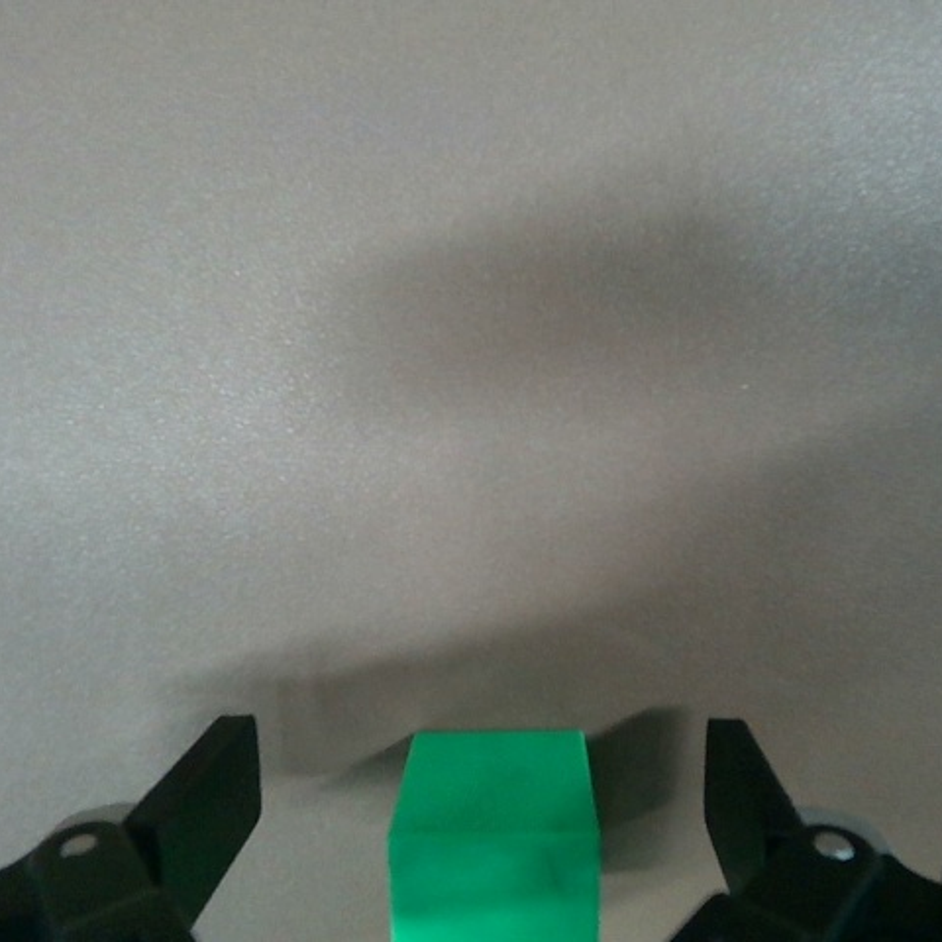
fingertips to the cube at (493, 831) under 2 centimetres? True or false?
False
